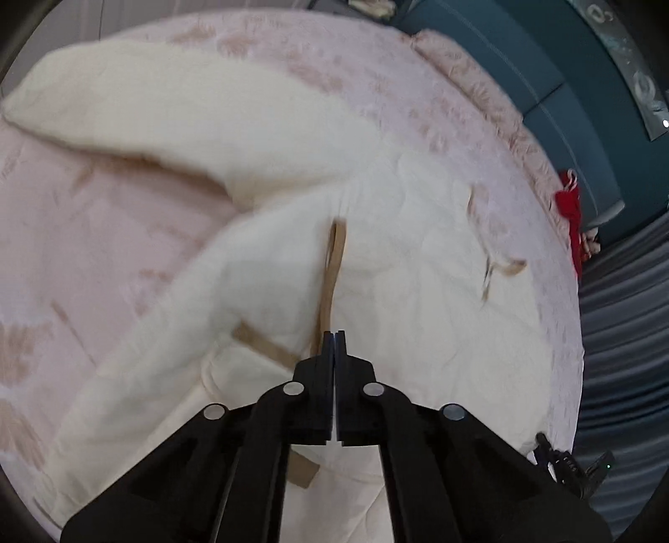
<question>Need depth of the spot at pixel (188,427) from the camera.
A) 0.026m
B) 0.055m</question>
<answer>B)</answer>
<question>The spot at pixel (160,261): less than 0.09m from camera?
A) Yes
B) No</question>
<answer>B)</answer>
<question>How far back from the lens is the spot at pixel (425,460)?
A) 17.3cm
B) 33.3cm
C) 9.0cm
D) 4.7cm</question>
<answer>D)</answer>
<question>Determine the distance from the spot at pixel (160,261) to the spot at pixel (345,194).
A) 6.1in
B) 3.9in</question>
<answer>A)</answer>
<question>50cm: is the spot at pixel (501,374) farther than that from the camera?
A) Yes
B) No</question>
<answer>B)</answer>
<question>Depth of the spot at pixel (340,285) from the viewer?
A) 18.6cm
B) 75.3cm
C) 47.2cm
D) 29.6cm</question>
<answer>A)</answer>
